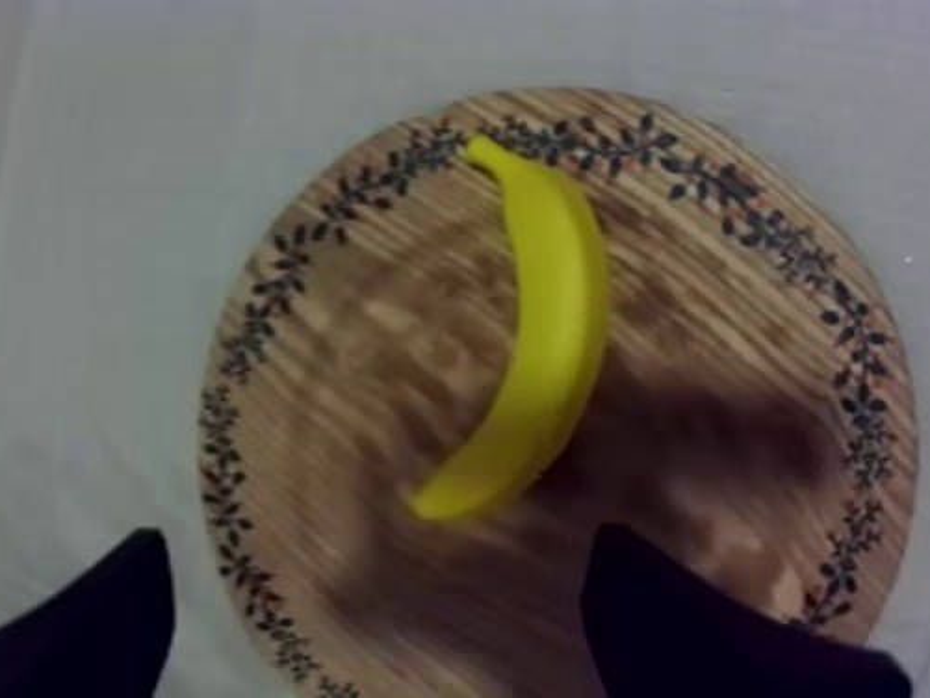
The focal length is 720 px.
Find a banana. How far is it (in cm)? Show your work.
Pixel: (470, 485)
Edges: (494, 510), (549, 167)
Size in pixels = √((549 - 494)² + (510 - 167)²) = 347 px
Actual size ≈ 14.9 cm
Distance from the camera = focal length × actual size / size in pixels = 720 × 14.9 / 347 = 30.9 cm
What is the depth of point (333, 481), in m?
0.350
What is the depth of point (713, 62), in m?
0.258
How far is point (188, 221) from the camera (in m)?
0.392
